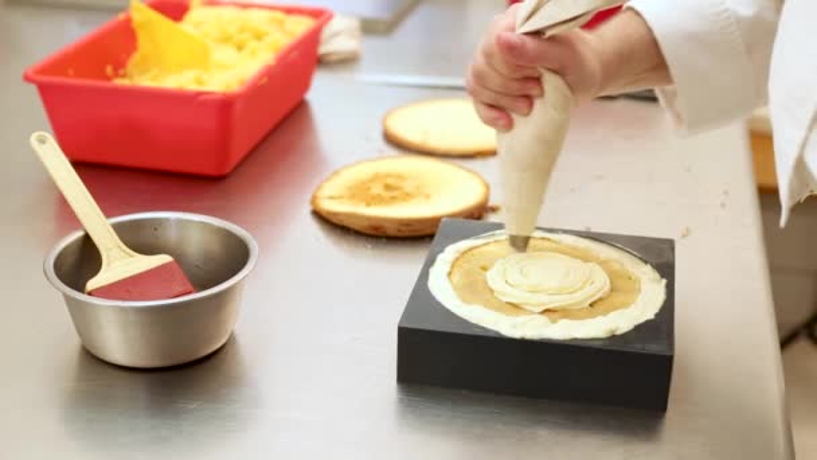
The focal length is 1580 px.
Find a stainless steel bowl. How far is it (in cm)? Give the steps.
Location: (157, 318)
Endpoints: (69, 310), (254, 264)
Size in pixels = √((254 − 69)² + (310 − 264)²) = 191 px
Actual size ≈ 14.5 cm
Distance from the camera = focal length × actual size / size in pixels = 1580 × 14.5 / 191 = 119.9 cm
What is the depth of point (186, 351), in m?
1.201
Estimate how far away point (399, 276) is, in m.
1.353
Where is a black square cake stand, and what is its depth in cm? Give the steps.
Location: (538, 359)
Endpoints: (398, 332), (672, 349)
Size in pixels = √((672 − 398)² + (349 − 332)²) = 275 px
Actual size ≈ 20.1 cm
Distance from the camera = focal length × actual size / size in pixels = 1580 × 20.1 / 275 = 115.5 cm
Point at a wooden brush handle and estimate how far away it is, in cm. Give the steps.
Location: (79, 199)
Endpoints: (36, 132), (120, 260)
Size in pixels = √((120 − 36)² + (260 − 132)²) = 153 px
Actual size ≈ 12.2 cm
Distance from the camera = focal length × actual size / size in pixels = 1580 × 12.2 / 153 = 126.0 cm
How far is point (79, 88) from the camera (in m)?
1.501
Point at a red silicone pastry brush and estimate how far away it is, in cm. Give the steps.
Location: (112, 249)
Endpoints: (31, 136), (157, 299)
Size in pixels = √((157 − 31)² + (299 − 136)²) = 206 px
Actual size ≈ 16.0 cm
Distance from the camera = focal length × actual size / size in pixels = 1580 × 16.0 / 206 = 122.7 cm
